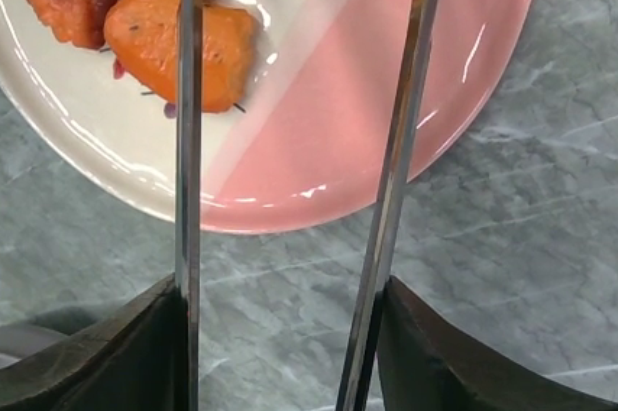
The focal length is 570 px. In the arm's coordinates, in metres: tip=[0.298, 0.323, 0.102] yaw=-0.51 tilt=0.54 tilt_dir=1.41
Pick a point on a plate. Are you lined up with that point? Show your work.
Plate: pixel (288, 161)
Spot straight below the gripper: (330, 192)
Offset right in the image ≈ -0.016 m
Offset up in the image ≈ 0.010 m
Image right, in the arm's axes = (cos(yaw), sin(yaw)) = (cos(-0.51), sin(-0.51)) = (0.873, -0.488)
Image up, in the arm's axes = (-sin(yaw), cos(yaw)) = (0.488, 0.873)
Move = offset right × image right + offset up × image up = -0.016 × (0.873, -0.488) + 0.010 × (0.488, 0.873) = (-0.009, 0.017) m
Goal = tip + move = (0.298, 0.323) + (-0.009, 0.017) = (0.289, 0.340) m
Length of the move = √((-0.009)² + 0.017²) = 0.019 m
Lined up (within 0.02 m)? 0.019 < 0.02, so yes
